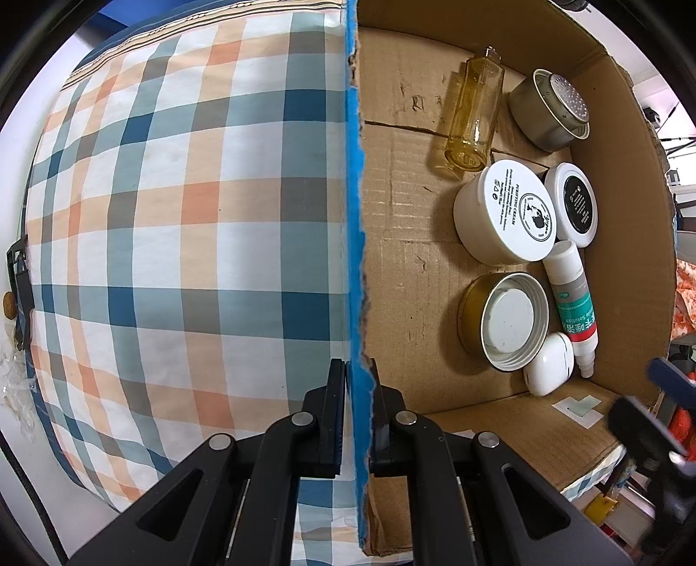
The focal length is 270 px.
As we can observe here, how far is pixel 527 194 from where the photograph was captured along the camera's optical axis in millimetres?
154

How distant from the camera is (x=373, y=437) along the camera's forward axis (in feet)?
0.228

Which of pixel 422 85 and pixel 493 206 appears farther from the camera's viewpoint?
pixel 422 85

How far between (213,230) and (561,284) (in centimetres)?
30.6

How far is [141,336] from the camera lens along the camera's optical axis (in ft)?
0.641

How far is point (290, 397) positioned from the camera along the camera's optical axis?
8.31 inches

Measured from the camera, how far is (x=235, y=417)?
0.688 ft

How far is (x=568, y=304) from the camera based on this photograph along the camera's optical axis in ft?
0.613

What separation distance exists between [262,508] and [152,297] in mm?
225

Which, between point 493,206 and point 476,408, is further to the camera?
point 476,408

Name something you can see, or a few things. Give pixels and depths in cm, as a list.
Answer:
- plaid cloth (174, 217): 19.0 cm

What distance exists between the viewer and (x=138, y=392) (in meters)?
0.199

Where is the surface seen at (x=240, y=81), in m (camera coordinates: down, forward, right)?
(-0.207, 0.182, -0.105)

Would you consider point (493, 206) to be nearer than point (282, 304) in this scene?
Yes

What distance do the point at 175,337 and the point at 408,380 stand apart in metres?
0.209

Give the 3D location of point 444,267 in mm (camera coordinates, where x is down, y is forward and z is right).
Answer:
(-22, 207, 78)

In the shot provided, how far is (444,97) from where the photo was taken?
198 mm

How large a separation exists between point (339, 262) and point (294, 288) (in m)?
0.040
